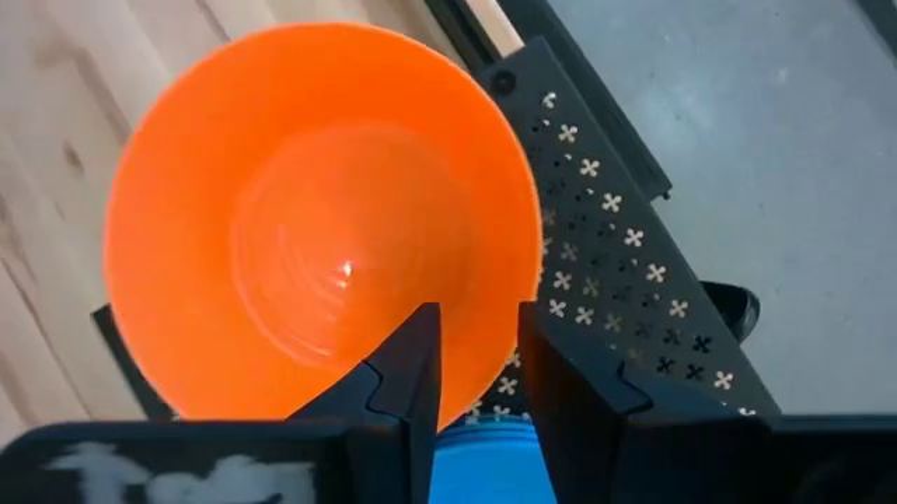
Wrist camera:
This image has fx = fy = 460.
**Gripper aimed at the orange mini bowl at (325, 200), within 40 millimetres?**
No.

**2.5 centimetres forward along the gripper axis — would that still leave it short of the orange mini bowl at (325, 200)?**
Yes.

